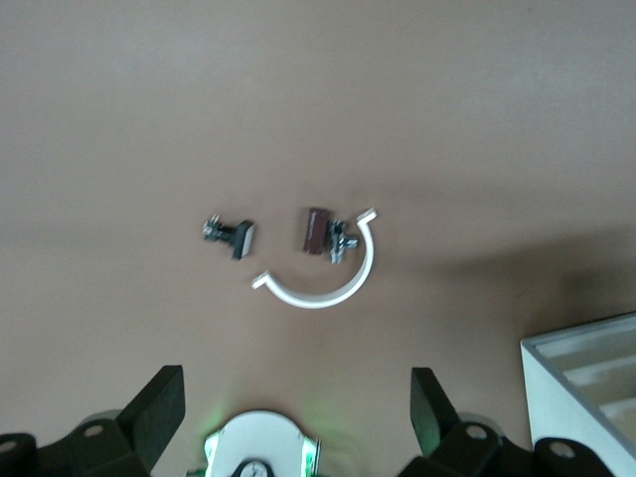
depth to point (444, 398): 125 mm.
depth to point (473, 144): 511 mm.
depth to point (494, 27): 466 mm.
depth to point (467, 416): 659 mm.
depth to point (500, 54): 476 mm.
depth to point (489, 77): 485 mm.
